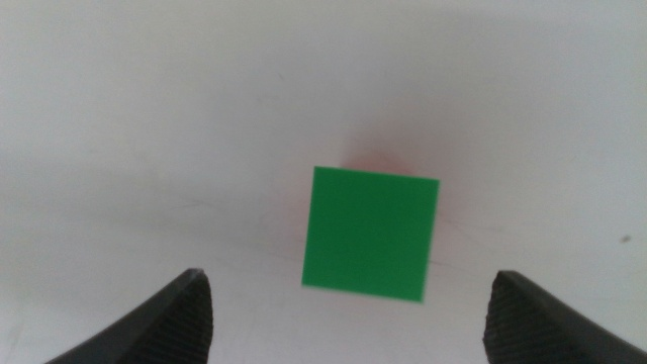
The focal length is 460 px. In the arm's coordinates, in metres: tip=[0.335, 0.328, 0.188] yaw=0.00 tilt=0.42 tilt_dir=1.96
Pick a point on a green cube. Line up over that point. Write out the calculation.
Green cube: at (371, 235)
Spot straight below the gripper: (367, 266)
Offset right in the image ≈ 0.001 m
Offset up in the image ≈ 0.012 m
Image right, in the arm's axes = (cos(yaw), sin(yaw)) = (cos(0.00), sin(0.00)) = (1.000, 0.000)
Image up, in the arm's axes = (-sin(yaw), cos(yaw)) = (0.000, 1.000)
Move = offset right · image right + offset up · image up = 0.001 · (1.000, 0.000) + 0.012 · (0.000, 1.000) = (0.001, 0.012) m
Target = tip + move = (0.335, 0.328) + (0.001, 0.012) = (0.336, 0.340) m
Length of the move = √(0.001² + 0.012²) = 0.012 m
Already lined up (within 0.02 m)? 0.012 < 0.02, so yes
